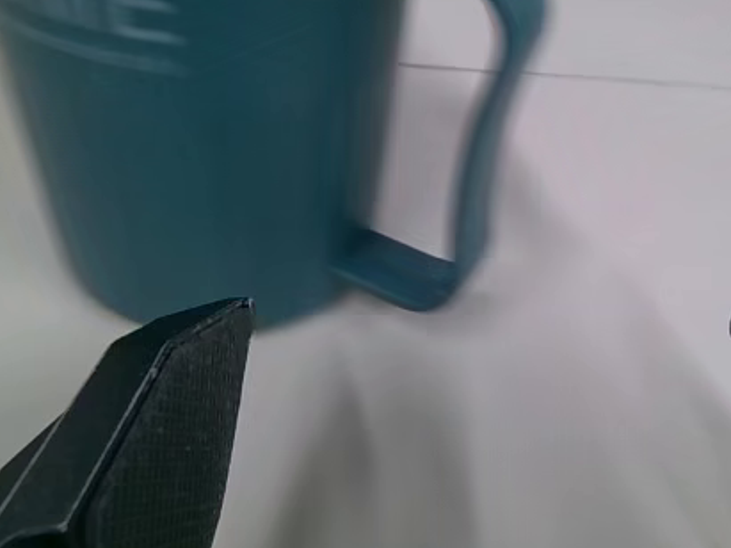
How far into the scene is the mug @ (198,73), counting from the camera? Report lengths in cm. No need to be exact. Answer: 11cm
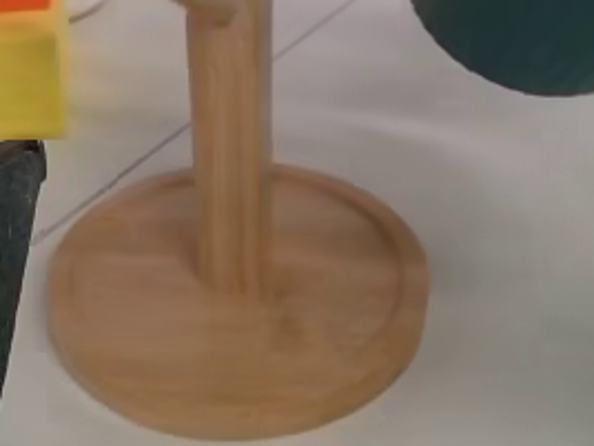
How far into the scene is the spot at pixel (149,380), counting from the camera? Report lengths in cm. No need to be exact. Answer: 26cm
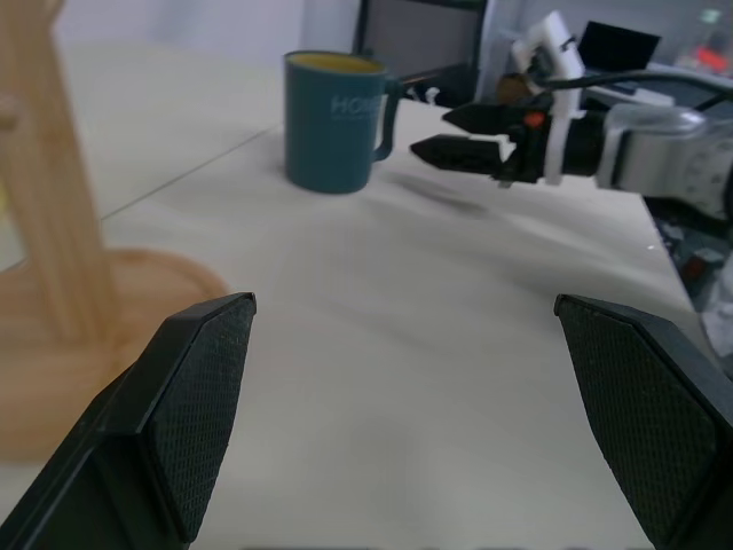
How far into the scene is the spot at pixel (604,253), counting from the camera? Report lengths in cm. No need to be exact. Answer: 36cm
